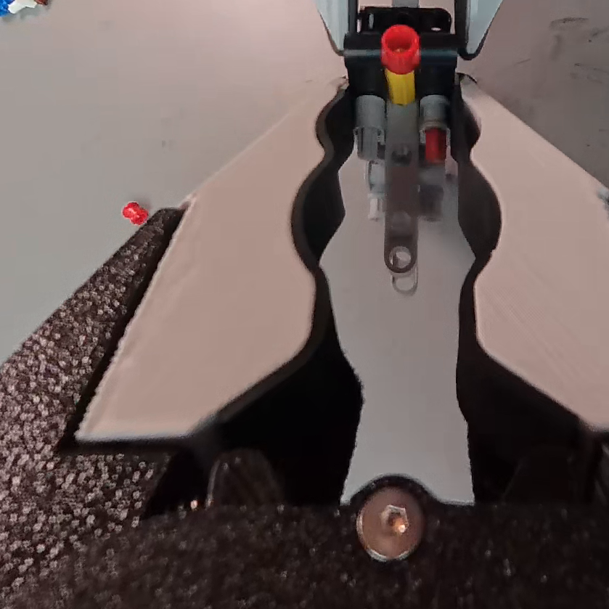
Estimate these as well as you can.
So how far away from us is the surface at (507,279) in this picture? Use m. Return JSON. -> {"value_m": 0.080}
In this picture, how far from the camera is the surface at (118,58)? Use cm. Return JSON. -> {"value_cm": 28.5}
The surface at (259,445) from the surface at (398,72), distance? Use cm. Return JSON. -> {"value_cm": 7.8}
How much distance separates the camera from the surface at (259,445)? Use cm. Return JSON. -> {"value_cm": 7.5}
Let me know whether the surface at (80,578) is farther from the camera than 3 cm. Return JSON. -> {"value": true}
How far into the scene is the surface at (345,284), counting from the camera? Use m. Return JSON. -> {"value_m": 0.215}
